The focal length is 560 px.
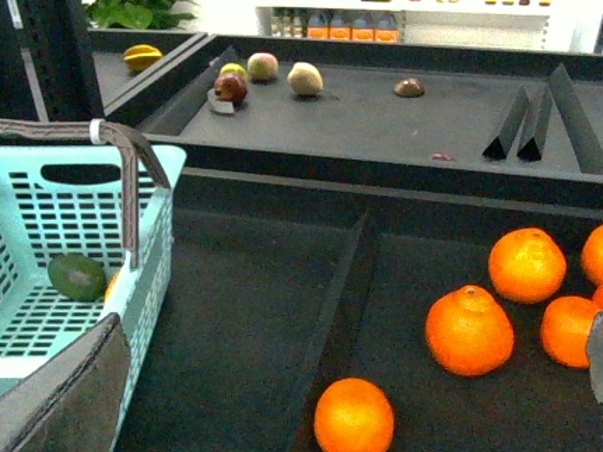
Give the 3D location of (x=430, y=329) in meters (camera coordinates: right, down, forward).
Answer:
(0.146, 0.117, 0.636)

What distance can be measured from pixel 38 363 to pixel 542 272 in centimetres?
69.0

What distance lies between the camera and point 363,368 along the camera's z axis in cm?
65.3

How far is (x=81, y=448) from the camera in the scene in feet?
0.29

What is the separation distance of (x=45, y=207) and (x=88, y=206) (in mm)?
57

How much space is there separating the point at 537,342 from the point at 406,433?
20.9 cm

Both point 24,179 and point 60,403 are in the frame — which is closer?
point 60,403

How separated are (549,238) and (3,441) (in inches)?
28.85

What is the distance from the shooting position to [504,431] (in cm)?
57.3

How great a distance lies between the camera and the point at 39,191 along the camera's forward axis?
0.72m

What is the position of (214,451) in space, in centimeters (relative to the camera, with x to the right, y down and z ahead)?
(-8.8, 22.7, 57.0)

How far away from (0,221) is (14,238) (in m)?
0.03

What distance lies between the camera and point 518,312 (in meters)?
0.71

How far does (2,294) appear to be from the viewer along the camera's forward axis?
2.388 ft

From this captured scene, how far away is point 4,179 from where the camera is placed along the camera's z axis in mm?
710

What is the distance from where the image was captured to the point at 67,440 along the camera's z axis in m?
0.08

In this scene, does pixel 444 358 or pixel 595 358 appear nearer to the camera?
pixel 595 358

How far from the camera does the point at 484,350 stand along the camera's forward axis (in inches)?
23.50

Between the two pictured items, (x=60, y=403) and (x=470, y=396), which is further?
(x=470, y=396)

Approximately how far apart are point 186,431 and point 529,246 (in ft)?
1.50

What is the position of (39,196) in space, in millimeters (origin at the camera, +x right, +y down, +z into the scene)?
(-347, -39, 733)
